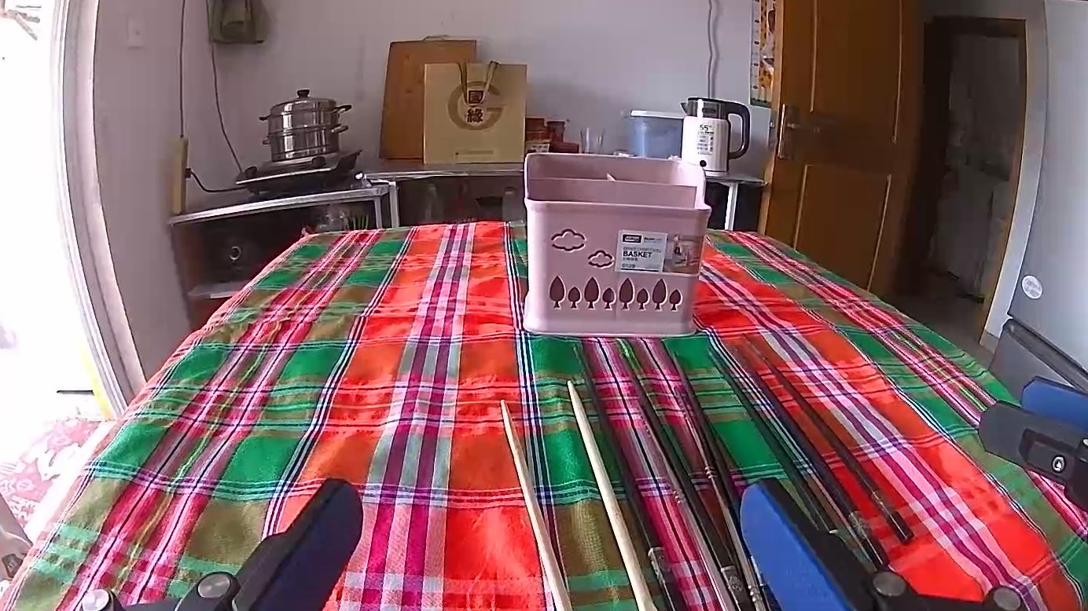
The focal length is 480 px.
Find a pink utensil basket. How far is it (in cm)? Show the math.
Position in the image: (618, 229)
Edge pixels: (527, 243), (702, 247)
Size in the image = sqrt((702 - 527)^2 + (247 - 243)^2) = 175 px
Physical size: about 13.9 cm
Distance = focal length * physical size / size in the image = 480 * 13.9 / 175 = 38.1 cm
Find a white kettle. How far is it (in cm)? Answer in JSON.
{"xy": [705, 130], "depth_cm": 126.5}
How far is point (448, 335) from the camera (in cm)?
37.9
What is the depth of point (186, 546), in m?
0.17
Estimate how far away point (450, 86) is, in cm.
126.5
